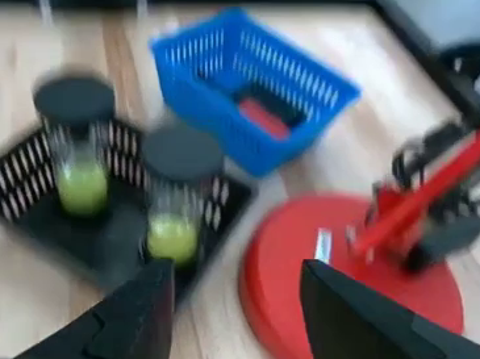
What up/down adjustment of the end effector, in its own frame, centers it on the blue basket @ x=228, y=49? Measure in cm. You'd move 5.0 cm up.
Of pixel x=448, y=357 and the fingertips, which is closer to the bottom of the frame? Pixel x=448, y=357 is closer to the bottom edge than the fingertips.
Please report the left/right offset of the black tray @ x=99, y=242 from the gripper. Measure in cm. It comes to 8.1 cm left.
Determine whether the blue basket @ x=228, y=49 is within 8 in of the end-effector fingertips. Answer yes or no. No.
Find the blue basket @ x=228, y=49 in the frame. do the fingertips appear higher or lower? The fingertips are lower in the frame.
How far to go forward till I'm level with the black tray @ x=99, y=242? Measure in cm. 17.7 cm ahead.
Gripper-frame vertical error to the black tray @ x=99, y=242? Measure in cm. You'd move 7.6 cm down.
